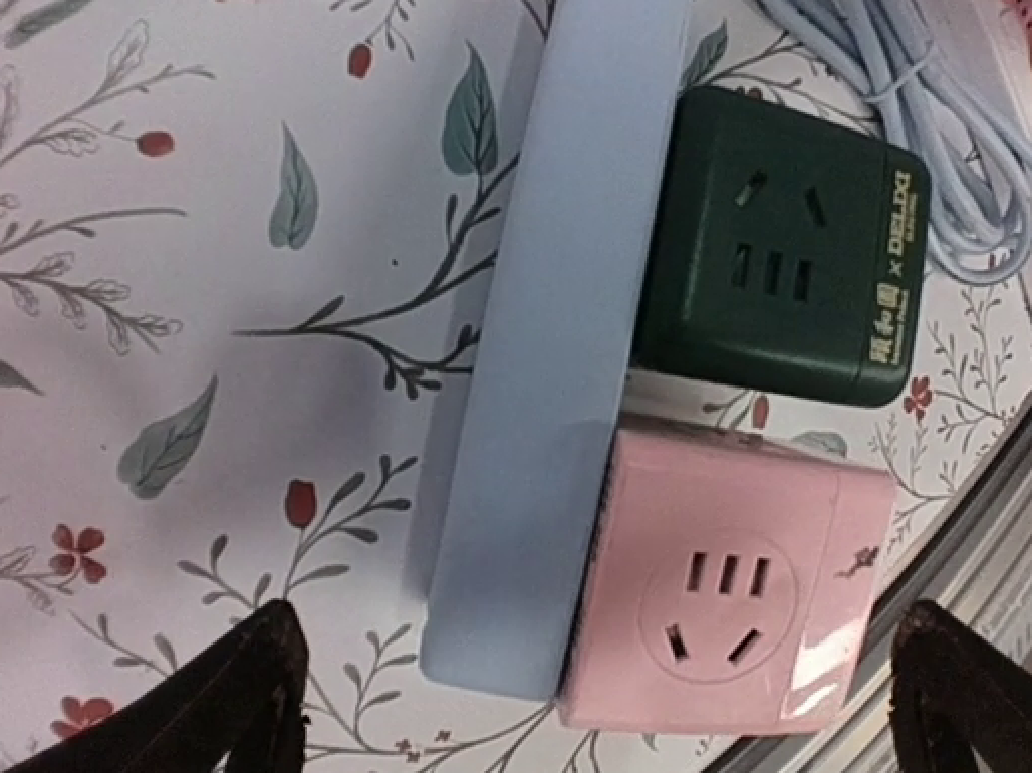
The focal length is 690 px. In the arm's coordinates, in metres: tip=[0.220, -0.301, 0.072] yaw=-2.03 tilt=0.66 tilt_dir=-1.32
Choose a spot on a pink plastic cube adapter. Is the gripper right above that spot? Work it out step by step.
Pink plastic cube adapter: at (731, 585)
Going straight down, the gripper lands at: (526, 589)
Error right in the picture ~ 0.032 m
Error up in the picture ~ 0.000 m
Picture right, in the arm's axes = (cos(yaw), sin(yaw)) = (cos(-2.03), sin(-2.03)) = (-0.443, -0.896)
Picture up, in the arm's axes = (-sin(yaw), cos(yaw)) = (0.896, -0.443)
Move = error right * picture right + error up * picture up = 0.032 * (-0.443, -0.896) + 0.000 * (0.896, -0.443) = (-0.014, -0.029) m
Target = tip + move = (0.220, -0.301) + (-0.014, -0.029) = (0.206, -0.330) m
Distance to move = sqrt((-0.014)**2 + (-0.029)**2) = 0.032 m
Lined up (within 0.02 m)? 0.032 >= 0.02, so no
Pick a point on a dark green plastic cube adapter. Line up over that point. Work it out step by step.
Dark green plastic cube adapter: at (790, 233)
Going straight down, the gripper lands at: (526, 589)
Error right in the picture ~ 0.047 m
Error up in the picture ~ 0.065 m
Picture right, in the arm's axes = (cos(yaw), sin(yaw)) = (cos(-2.03), sin(-2.03)) = (-0.443, -0.896)
Picture up, in the arm's axes = (-sin(yaw), cos(yaw)) = (0.896, -0.443)
Move = error right * picture right + error up * picture up = 0.047 * (-0.443, -0.896) + 0.065 * (0.896, -0.443) = (0.037, -0.071) m
Target = tip + move = (0.220, -0.301) + (0.037, -0.071) = (0.257, -0.372) m
Distance to move = sqrt(0.037**2 + (-0.071)**2) = 0.080 m
Lined up before the move (within 0.02 m)? 0.080 >= 0.02, so no
